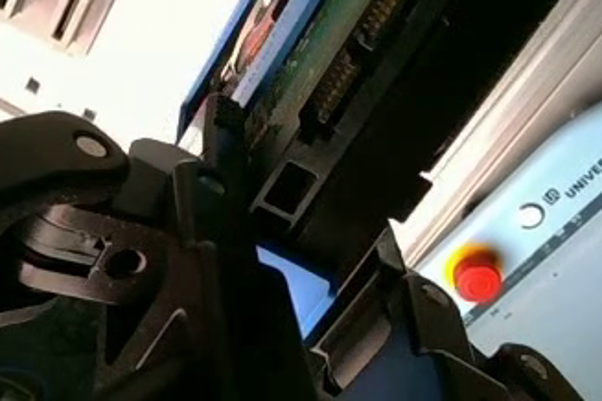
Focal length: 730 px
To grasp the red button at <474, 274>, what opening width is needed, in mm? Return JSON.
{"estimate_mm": 29}
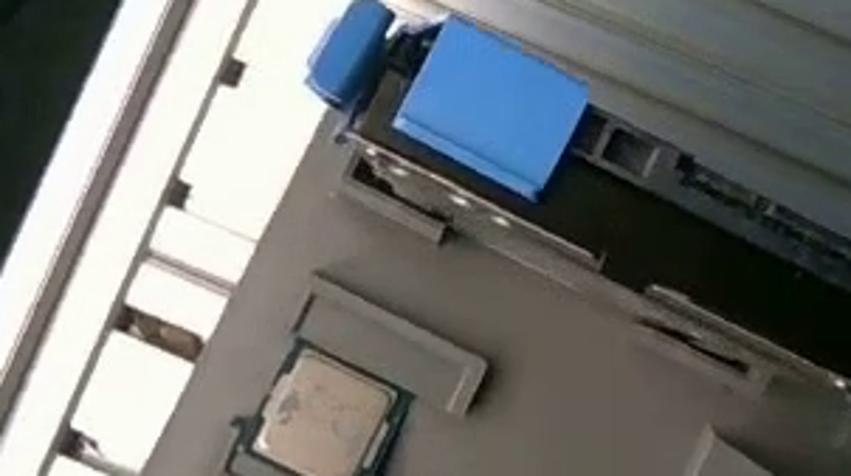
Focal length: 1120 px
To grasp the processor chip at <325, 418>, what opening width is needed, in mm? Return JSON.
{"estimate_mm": 35}
